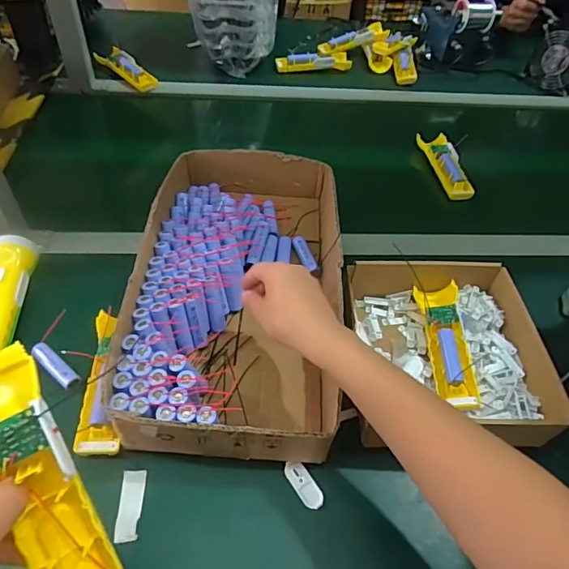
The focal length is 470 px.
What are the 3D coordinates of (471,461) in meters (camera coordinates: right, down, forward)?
(0.140, 0.132, 0.349)

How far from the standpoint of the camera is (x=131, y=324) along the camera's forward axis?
48.7cm

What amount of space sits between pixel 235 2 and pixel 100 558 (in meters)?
0.965

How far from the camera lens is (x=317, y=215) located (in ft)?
2.296

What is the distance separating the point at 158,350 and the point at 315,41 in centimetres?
97.4

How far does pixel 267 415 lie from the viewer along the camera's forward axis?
49.7cm

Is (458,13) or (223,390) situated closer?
(223,390)

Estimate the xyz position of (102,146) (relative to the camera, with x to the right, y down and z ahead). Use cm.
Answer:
(-39.8, -30.2, 102.3)

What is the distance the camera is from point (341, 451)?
49.0 cm

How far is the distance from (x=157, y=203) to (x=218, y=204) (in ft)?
0.351

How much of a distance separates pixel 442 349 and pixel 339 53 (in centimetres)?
80.9

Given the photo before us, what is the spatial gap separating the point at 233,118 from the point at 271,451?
886 mm

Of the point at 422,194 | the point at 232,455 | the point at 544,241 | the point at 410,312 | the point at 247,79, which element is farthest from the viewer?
the point at 422,194

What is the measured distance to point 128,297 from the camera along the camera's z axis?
19.48 inches

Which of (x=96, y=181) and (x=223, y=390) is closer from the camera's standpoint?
(x=223, y=390)

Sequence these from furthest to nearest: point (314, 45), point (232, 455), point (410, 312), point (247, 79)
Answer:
point (314, 45), point (247, 79), point (410, 312), point (232, 455)

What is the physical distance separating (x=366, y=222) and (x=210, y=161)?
0.882 meters

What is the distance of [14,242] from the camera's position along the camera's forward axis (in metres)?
0.588

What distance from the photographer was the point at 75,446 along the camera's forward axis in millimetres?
455

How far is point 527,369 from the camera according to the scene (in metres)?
0.519

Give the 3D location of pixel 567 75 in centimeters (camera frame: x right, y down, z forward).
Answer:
(61.0, -45.0, 100.8)

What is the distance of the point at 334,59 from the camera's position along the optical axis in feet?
3.390

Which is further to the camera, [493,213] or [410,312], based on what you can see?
[493,213]
